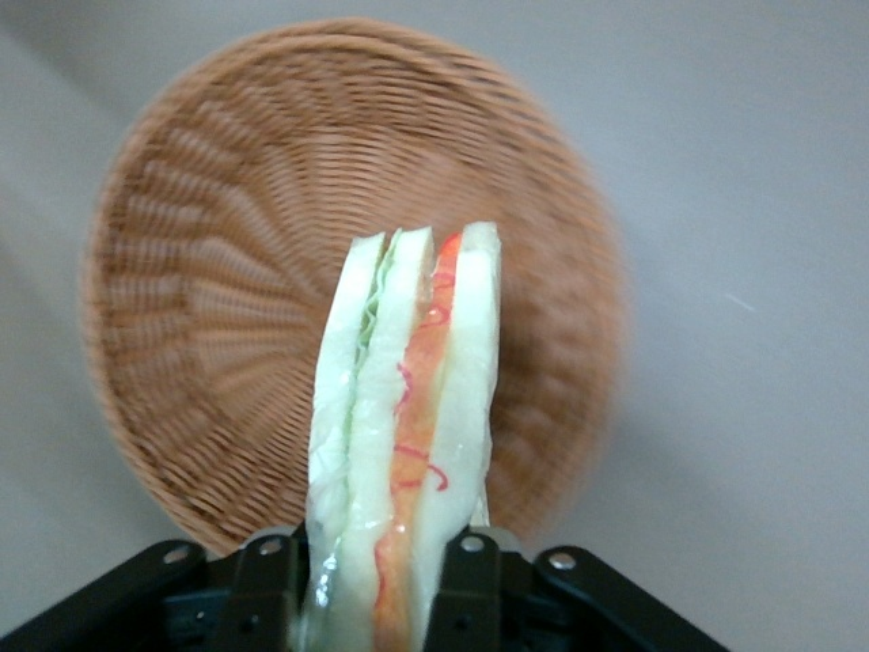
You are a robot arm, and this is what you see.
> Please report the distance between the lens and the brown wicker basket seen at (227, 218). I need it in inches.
12.6 inches
